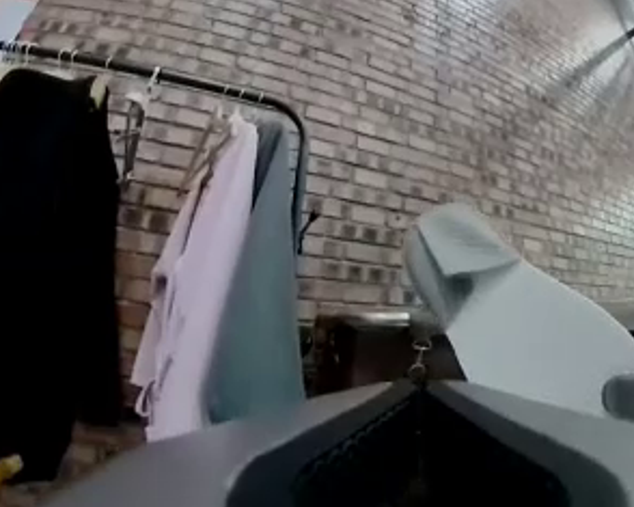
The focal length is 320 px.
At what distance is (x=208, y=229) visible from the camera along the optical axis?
463 millimetres

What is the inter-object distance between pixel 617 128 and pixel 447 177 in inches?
67.47

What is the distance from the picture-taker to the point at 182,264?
475 mm

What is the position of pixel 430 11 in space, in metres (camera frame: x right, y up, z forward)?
(0.458, 1.129, 1.213)

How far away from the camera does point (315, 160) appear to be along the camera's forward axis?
3.208ft

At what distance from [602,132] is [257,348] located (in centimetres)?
226.4

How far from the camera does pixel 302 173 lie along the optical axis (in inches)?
28.75

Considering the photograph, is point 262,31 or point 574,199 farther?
point 574,199

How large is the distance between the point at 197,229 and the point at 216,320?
137mm

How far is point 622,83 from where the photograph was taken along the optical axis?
1660 millimetres

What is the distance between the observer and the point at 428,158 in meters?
1.07

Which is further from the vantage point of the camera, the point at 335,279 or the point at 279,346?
the point at 335,279

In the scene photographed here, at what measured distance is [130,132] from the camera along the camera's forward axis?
69.6 centimetres

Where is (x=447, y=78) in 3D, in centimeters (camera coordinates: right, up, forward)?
(50.8, 73.5, 116.1)

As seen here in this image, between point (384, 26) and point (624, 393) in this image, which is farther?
point (384, 26)

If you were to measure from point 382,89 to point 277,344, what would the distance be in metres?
0.99

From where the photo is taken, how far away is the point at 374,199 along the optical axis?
99.9cm

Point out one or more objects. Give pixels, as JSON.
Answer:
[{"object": "slipper", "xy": [518, 316]}]
